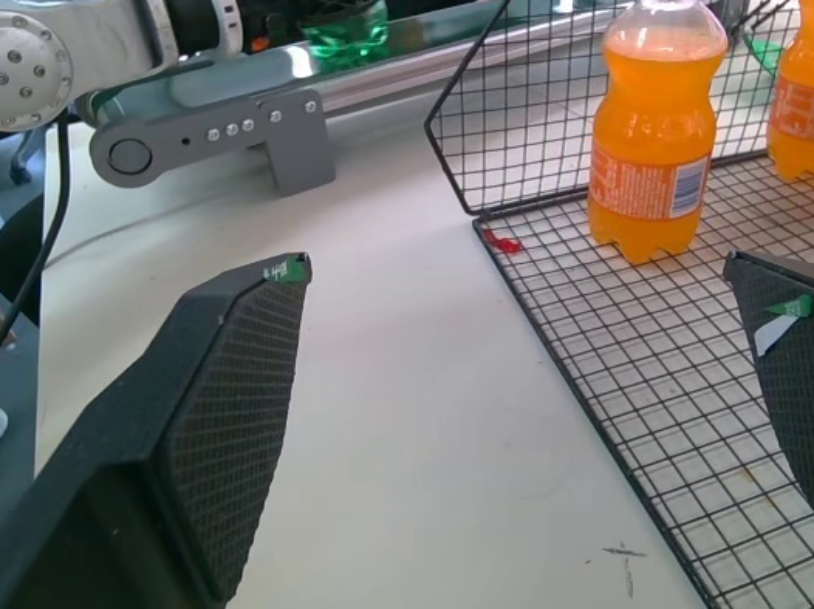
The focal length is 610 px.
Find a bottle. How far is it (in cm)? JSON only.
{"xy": [666, 44], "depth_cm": 27.7}
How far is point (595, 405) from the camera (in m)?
0.26
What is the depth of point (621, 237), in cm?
33.2
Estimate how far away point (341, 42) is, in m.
0.42
